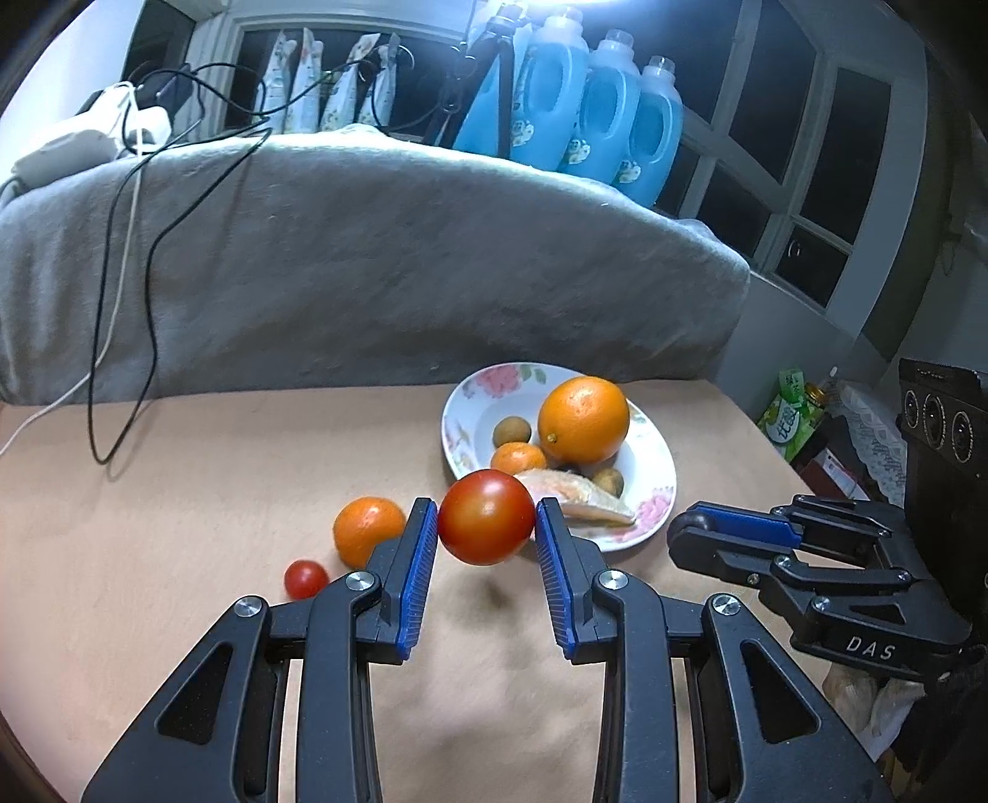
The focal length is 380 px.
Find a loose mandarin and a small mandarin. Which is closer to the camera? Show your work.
Loose mandarin: pixel (369, 532), depth ~ 17.4 cm
Small mandarin: pixel (517, 459), depth ~ 23.8 cm
Compare the depths: 17.4 < 23.8
Answer: loose mandarin
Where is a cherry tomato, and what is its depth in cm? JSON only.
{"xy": [306, 578], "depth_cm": 15.6}
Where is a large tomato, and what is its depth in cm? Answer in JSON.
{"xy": [486, 516], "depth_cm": 11.4}
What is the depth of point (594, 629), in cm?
6.8
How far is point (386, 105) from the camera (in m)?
0.505
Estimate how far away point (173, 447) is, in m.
0.199
